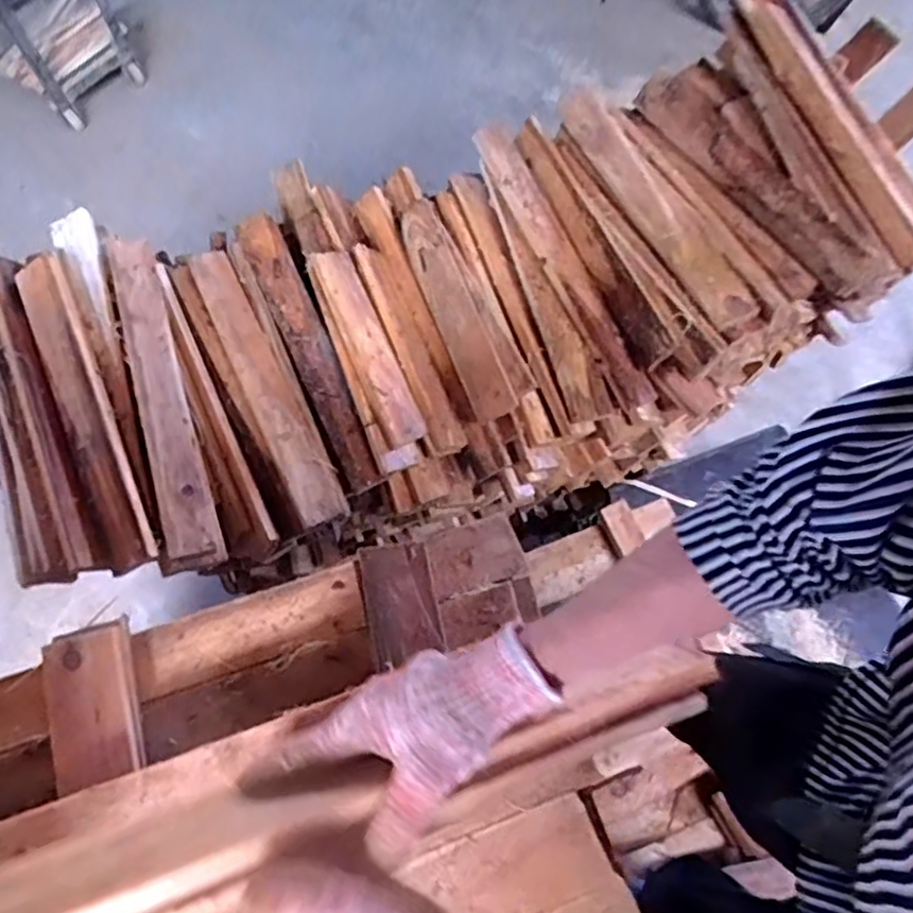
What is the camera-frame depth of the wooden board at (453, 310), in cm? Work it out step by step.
Edges: (410, 207), (503, 416)
Real span parallel to the image plane ≈ 35.7 cm
Apparent span = √((503 - 410)² + (416 - 207)²) = 229 px
Focal length ≈ 660 px
Depth = focal length · real span / apparent span = 660 · 35.7 / 229 = 102.9 cm
